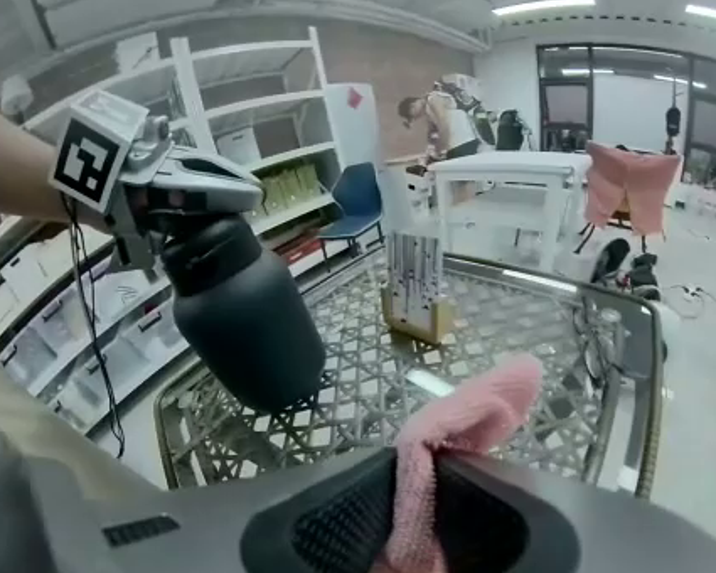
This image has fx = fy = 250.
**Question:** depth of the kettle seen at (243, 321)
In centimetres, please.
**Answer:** 23.3

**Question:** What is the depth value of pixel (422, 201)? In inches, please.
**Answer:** 118.1

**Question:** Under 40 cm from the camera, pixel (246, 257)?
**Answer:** yes

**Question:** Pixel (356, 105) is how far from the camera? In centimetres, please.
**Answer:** 207.5

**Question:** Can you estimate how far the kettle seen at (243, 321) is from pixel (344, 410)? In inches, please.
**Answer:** 6.0

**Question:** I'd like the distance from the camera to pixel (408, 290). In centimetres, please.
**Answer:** 34.3

